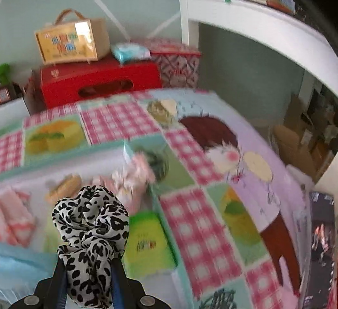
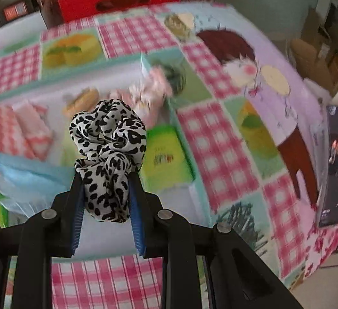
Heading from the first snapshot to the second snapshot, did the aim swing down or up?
down
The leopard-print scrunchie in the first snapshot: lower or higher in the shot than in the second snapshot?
lower
